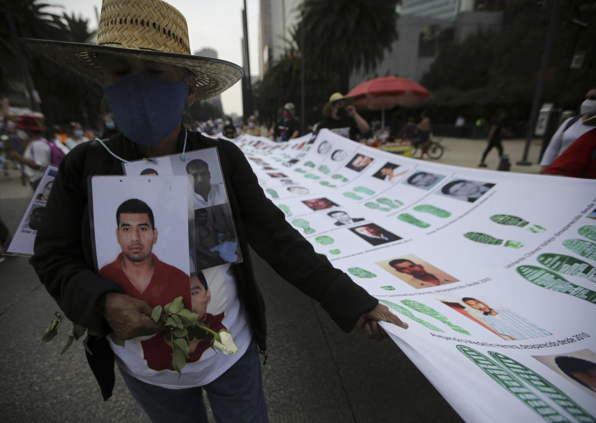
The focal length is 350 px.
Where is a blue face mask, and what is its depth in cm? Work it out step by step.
Position in the image: (146, 106)
Opposite edges: (109, 104), (184, 108)
Size in pixels = √((184 − 109)² + (108 − 104)²) = 75 px
Actual size ≈ 16.5 cm
Depth = focal length × actual size / size in pixels = 350 × 16.5 / 75 = 77.0 cm
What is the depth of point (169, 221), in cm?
68.3
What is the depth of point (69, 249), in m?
0.727
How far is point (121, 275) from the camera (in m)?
0.677
